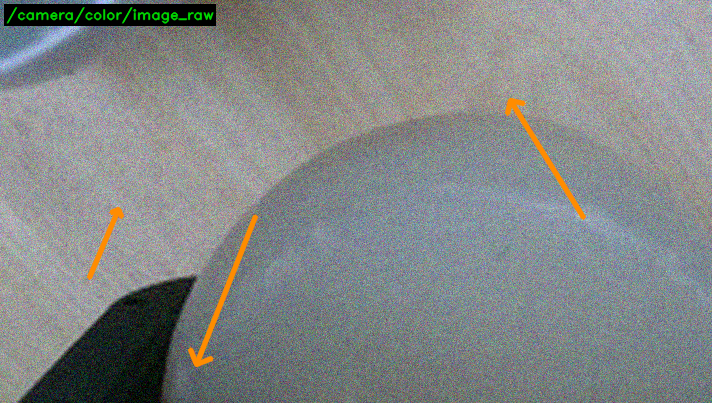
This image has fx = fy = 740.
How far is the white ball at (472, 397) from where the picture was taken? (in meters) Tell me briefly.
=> 0.069 m or so.
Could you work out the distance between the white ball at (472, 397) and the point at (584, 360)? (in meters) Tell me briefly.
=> My estimate is 0.011 m.
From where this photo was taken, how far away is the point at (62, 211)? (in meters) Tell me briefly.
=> 0.176 m, roughly.
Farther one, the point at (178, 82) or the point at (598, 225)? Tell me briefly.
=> The point at (178, 82), by depth.
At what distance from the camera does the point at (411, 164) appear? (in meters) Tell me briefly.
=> Depth: 0.069 m.
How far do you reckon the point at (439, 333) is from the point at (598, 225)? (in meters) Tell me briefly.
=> Somewhere around 0.018 m.
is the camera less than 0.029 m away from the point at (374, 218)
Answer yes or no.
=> No
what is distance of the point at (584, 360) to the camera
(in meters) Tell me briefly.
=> It's roughly 0.068 m from the lens.
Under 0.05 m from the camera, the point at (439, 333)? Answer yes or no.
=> No
